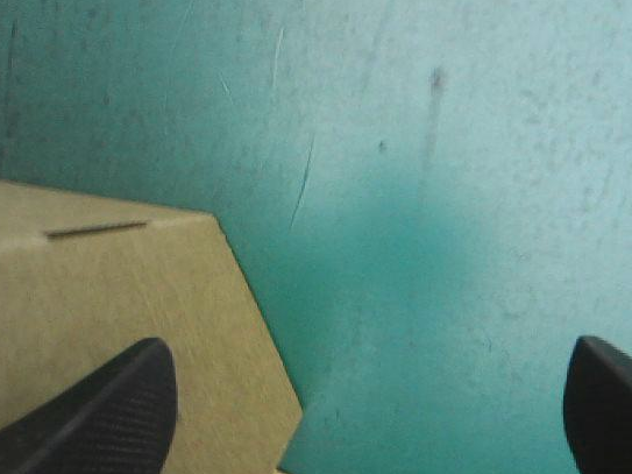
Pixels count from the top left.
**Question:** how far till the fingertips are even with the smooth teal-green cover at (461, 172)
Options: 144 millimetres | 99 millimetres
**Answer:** 144 millimetres

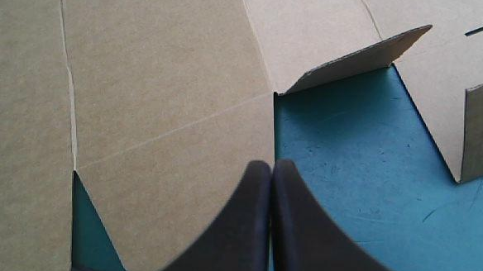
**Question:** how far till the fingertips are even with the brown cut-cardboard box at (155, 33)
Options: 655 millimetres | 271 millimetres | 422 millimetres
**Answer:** 271 millimetres

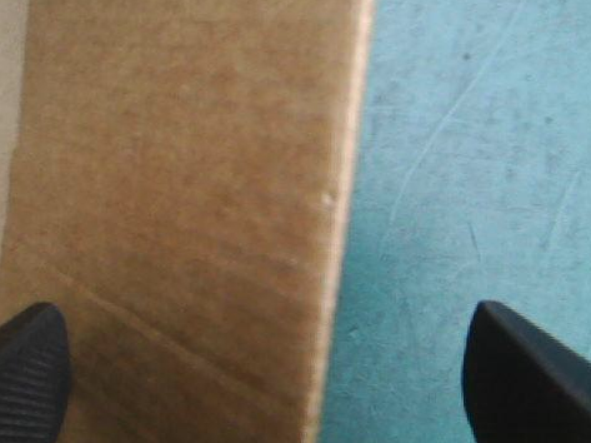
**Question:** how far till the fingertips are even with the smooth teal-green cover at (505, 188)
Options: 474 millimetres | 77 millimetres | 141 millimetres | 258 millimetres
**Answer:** 77 millimetres

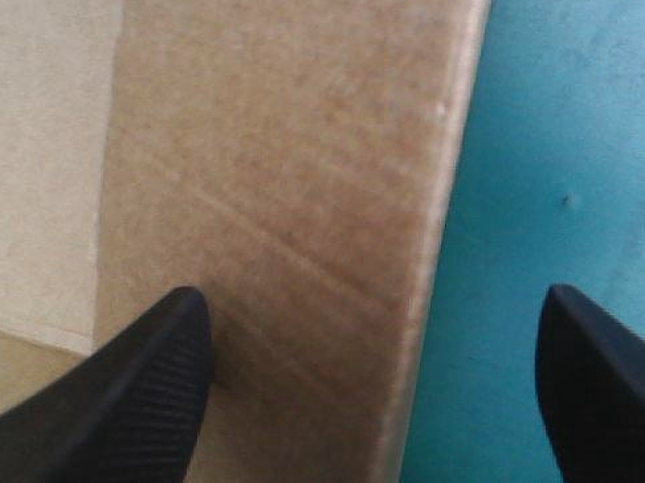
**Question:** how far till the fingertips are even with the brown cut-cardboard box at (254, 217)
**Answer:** 11 millimetres

